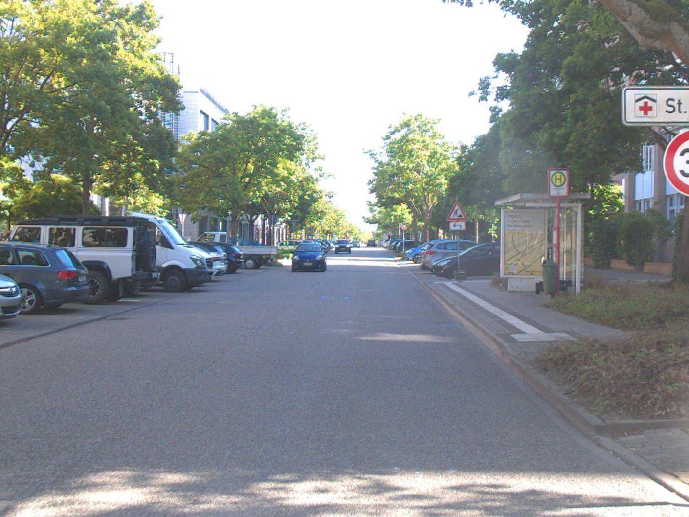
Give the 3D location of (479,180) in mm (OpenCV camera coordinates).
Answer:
(7287, -4031, 42208)

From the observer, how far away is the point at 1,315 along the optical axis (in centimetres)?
1445

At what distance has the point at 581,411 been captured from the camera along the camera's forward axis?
722 cm

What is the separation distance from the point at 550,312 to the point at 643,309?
263 cm

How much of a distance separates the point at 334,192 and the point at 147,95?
41065mm

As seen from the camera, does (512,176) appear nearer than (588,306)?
No

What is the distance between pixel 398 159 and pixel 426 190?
5.07m

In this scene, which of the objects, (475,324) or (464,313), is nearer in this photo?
(475,324)

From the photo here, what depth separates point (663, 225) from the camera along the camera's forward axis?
38.8 m

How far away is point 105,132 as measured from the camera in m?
31.4

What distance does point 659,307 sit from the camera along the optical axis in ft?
44.0

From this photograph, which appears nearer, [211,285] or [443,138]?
[211,285]

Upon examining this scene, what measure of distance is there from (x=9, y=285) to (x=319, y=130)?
6111 centimetres

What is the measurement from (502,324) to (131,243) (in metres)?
9.96

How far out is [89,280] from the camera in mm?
17758

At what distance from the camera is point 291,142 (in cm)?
5112

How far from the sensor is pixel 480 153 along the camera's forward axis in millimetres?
42923

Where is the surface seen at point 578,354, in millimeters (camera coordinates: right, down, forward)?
(2667, 1043, 8881)

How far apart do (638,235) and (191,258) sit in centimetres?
2091

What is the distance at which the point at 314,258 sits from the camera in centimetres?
4083

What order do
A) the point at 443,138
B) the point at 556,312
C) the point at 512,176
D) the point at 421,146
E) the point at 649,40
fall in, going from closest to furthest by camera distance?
the point at 649,40 → the point at 556,312 → the point at 512,176 → the point at 421,146 → the point at 443,138

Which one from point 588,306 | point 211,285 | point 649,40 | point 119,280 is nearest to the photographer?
point 649,40

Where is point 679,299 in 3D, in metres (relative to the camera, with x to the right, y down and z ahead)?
(6.11, 0.71, 14.08)
